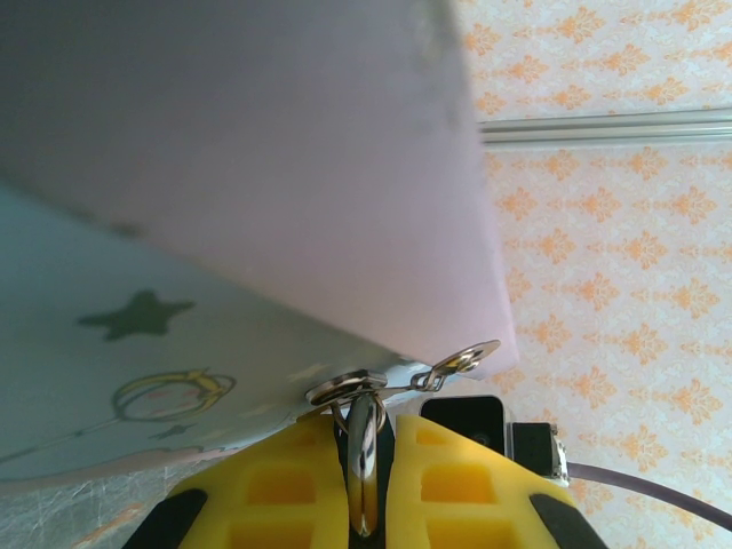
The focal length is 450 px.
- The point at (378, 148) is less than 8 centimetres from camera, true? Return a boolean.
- true
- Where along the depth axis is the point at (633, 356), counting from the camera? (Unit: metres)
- The depth is 0.641 metres.
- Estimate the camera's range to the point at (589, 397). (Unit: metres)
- Estimated at 0.645 metres.
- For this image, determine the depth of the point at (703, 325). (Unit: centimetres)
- 62.1 centimetres from the camera.
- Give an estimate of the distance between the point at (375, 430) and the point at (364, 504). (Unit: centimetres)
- About 1.2 centimetres, straight-line.
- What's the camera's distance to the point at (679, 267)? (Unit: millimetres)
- It's roughly 649 millimetres from the lens.
